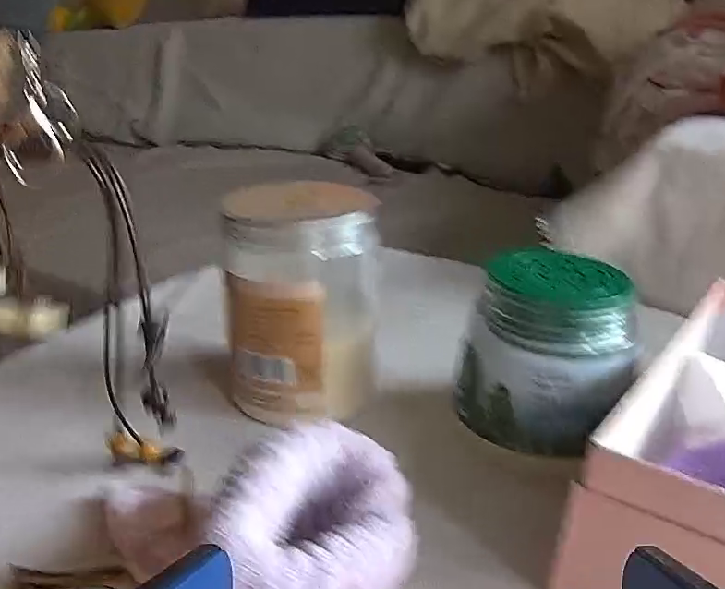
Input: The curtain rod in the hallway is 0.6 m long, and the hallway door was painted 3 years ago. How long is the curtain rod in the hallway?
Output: The curtain rod in the hallway is 0.6 m long.
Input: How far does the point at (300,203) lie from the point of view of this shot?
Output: 316 mm
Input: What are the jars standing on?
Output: They are standing on a pale tabletop.
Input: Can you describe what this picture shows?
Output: A slightly blurry view shows two jars, a fluffy lilac ring, some dark cords and a pink box on a pale table, with a sofa-like seat behind.
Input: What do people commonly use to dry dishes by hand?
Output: A tea towel
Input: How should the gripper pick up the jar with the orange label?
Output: Grip it gently but firmly around its sides and keep it upright, rather than lifting it by the lid.
